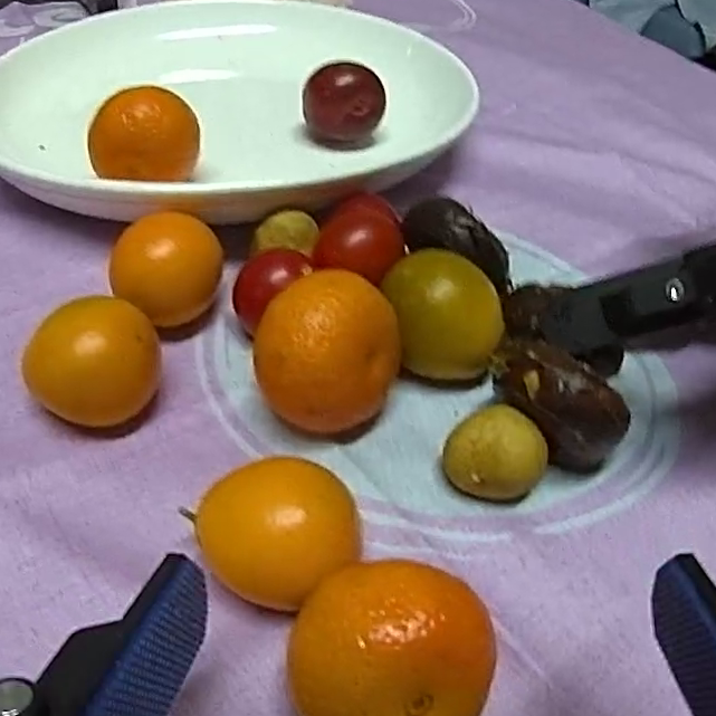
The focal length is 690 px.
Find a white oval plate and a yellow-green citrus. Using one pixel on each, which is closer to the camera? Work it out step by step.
White oval plate: pixel (223, 47), depth ≈ 37.9 cm
Yellow-green citrus: pixel (445, 313), depth ≈ 20.2 cm
Compare the depths: 20.2 < 37.9
Closer: yellow-green citrus
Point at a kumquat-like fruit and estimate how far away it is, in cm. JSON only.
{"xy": [278, 528], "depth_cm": 14.1}
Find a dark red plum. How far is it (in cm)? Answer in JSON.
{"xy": [345, 102], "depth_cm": 28.6}
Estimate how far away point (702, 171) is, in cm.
37.1
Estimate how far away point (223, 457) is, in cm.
18.4
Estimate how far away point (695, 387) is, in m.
0.24
